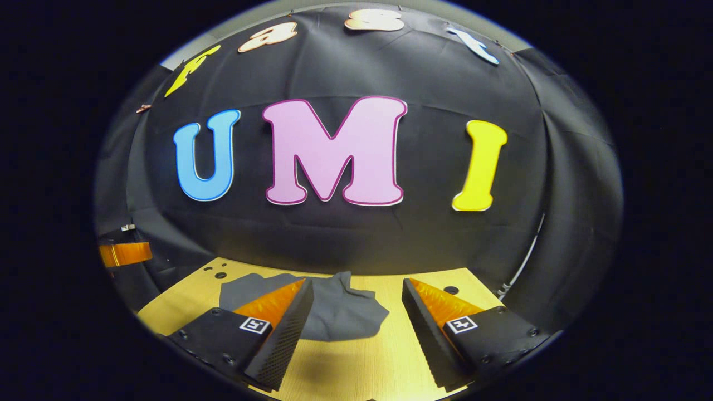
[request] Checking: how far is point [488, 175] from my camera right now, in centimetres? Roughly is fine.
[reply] 43 centimetres
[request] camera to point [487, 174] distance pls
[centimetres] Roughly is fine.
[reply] 43 centimetres
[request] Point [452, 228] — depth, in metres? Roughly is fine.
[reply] 0.50 metres
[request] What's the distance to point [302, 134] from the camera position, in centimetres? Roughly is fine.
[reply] 38 centimetres
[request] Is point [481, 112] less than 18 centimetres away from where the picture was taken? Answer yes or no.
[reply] No
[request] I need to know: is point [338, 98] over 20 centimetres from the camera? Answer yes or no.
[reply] Yes
